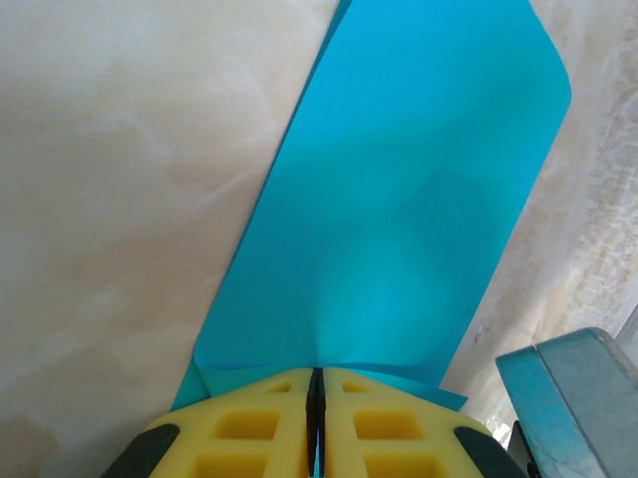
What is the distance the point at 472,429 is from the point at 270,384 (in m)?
0.038

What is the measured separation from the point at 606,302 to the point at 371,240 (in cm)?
33.3

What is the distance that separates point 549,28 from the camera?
0.124 metres

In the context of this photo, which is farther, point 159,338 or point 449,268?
point 449,268

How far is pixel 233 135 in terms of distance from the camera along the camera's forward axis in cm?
6.3

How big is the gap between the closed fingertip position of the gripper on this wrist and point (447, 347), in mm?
64

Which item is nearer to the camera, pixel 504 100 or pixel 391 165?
pixel 391 165

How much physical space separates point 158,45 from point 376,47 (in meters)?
0.044

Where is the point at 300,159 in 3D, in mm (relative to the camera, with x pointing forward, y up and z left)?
(74, 15, 2)

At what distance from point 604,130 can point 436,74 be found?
0.152 meters

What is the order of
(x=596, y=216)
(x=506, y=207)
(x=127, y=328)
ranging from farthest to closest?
(x=596, y=216) → (x=506, y=207) → (x=127, y=328)

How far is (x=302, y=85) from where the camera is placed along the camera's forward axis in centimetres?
6.9

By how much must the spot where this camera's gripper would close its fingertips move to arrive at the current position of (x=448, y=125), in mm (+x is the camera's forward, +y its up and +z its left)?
(8, 65, -35)

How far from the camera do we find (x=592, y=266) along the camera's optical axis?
0.256m

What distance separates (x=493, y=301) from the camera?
158 mm

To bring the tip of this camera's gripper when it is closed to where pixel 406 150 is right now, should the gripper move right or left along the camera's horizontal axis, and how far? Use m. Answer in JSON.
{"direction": "right", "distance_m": 0.022}

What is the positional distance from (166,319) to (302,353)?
0.035 meters

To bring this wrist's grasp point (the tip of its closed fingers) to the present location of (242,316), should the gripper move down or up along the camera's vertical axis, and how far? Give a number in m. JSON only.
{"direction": "up", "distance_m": 0.020}

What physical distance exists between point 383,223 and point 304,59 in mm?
43

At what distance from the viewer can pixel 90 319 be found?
0.186 ft

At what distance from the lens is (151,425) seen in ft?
0.208

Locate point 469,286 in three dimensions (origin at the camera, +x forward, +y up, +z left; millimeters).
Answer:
(136, -15, -54)

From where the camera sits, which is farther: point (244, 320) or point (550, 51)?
point (550, 51)

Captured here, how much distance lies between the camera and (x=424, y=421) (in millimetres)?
65

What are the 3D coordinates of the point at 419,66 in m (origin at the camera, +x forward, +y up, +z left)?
(0.088, 0.040, -0.024)

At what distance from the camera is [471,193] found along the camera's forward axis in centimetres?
12.0

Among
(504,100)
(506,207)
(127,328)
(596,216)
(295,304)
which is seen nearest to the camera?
(127,328)
